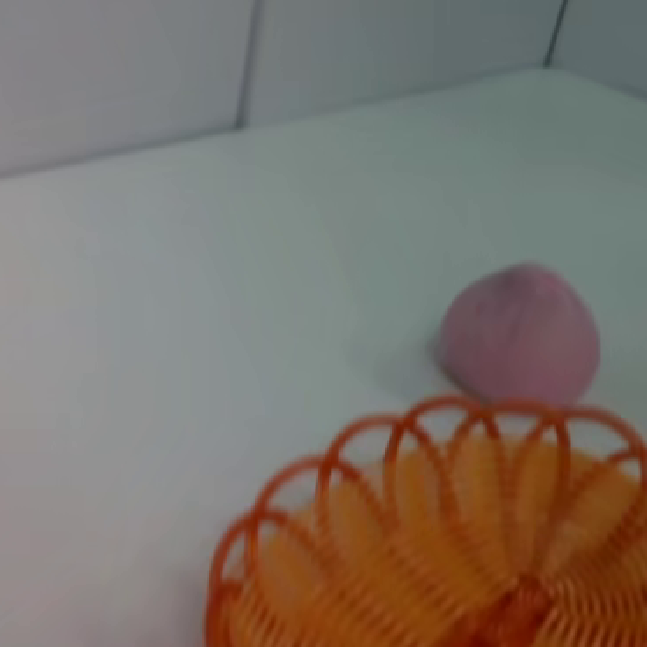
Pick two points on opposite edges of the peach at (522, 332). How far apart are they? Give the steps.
True size ≈ 6.3 cm
Endpoints: (440, 326), (598, 338)
Apparent size = √((598 - 440)² + (338 - 326)²) = 158 px
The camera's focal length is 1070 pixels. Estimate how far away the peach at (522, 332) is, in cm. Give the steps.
Depth = focal length · true size / apparent size = 1070 · 6.3 / 158 = 42.7 cm
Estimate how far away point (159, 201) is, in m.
0.524
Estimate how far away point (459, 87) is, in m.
0.800
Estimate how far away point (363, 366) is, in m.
0.430
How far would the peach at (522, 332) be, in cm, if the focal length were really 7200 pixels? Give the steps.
Depth = focal length · true size / apparent size = 7200 · 6.3 / 158 = 287.1 cm
